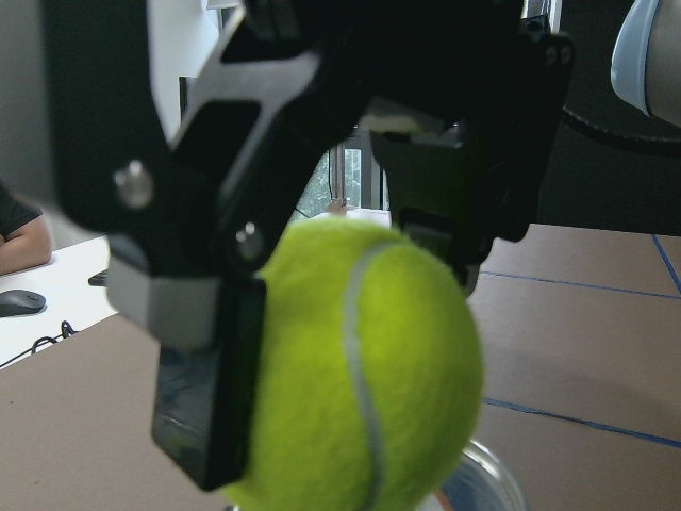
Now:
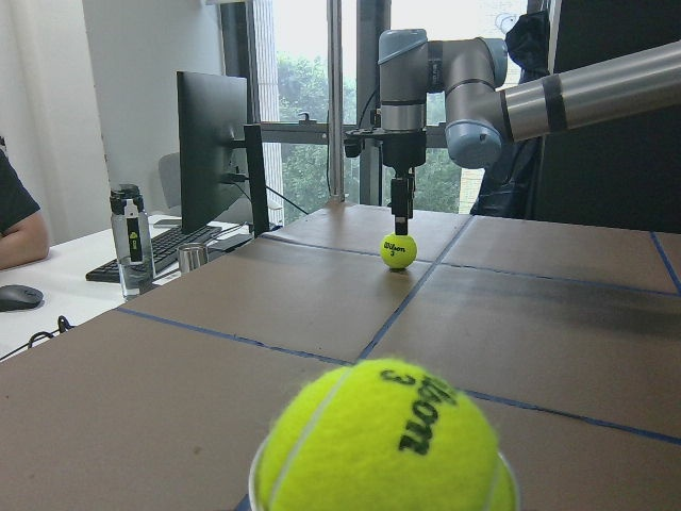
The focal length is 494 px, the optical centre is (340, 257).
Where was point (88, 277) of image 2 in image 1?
[91, 281]
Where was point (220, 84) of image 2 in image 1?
hidden
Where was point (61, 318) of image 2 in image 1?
[64, 324]
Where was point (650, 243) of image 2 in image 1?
[652, 245]
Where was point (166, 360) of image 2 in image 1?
hidden
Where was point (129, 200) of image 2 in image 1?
hidden
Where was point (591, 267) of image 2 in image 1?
[592, 270]
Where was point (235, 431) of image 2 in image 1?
hidden
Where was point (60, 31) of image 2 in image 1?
hidden
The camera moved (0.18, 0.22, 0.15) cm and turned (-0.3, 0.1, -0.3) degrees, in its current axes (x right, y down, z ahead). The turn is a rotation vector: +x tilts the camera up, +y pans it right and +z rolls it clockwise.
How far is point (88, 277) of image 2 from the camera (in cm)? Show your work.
In image 1: (91, 281)
Lens distortion: small
Corrected for the turn = (91, 281) rotated by (0.3, -0.1, 0.3) degrees = (90, 277)
Disparity in x = 90 - 88 = 2 px, too small to triangulate
Depth by eye ~ 114.4 cm
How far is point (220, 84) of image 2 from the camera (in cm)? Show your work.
In image 1: hidden, so can't triangulate
Depth by eye ~ 112.9 cm
